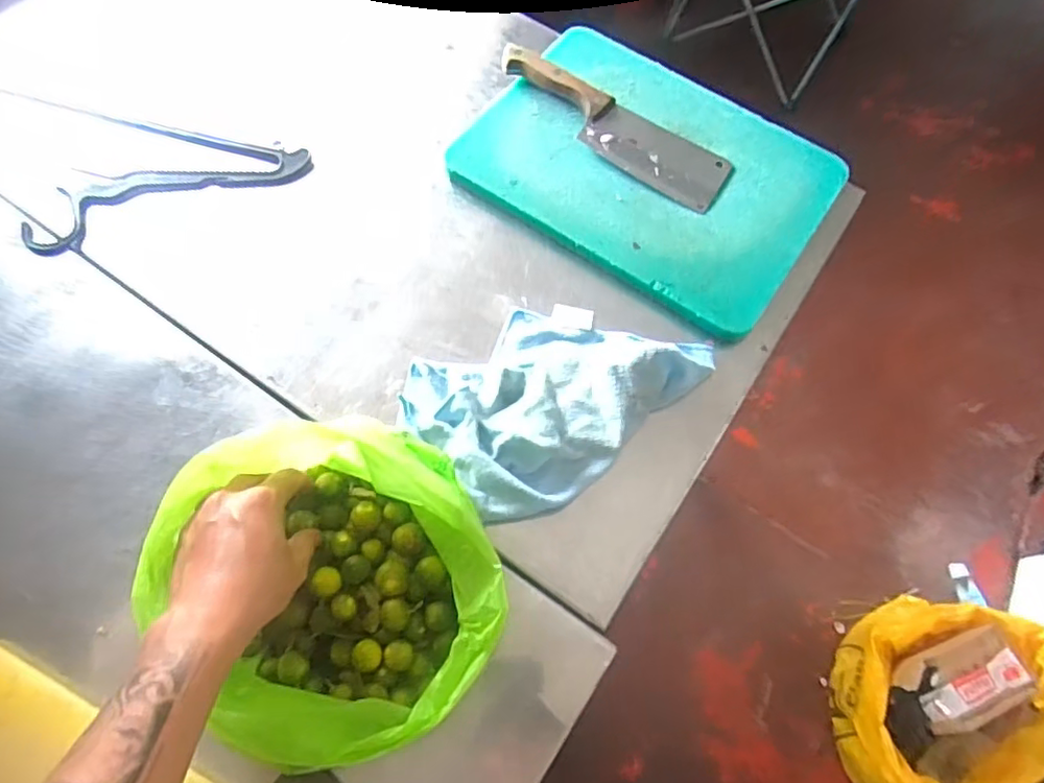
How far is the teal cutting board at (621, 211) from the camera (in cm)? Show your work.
Edge pixels: (506, 89), (797, 262)
True size ≈ 38.9 cm
Size in the image = √((797 - 506)² + (262 - 89)²) = 339 px
Focal length ≈ 630 px
Depth = focal length × true size / size in the image = 630 × 38.9 / 339 = 72.3 cm
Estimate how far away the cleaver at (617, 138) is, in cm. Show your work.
Edge pixels: (502, 69), (720, 192)
True size ≈ 28.9 cm
Size in the image = √((720 - 502)² + (192 - 69)²) = 250 px
Depth = focal length × true size / size in the image = 630 × 28.9 / 250 = 72.8 cm
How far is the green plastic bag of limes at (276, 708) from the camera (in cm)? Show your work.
Edge pixels: (130, 593), (507, 595)
True size ≈ 27.5 cm
Size in the image = √((507 - 130)² + (595 - 593)²) = 377 px
Depth = focal length × true size / size in the image = 630 × 27.5 / 377 = 46.0 cm
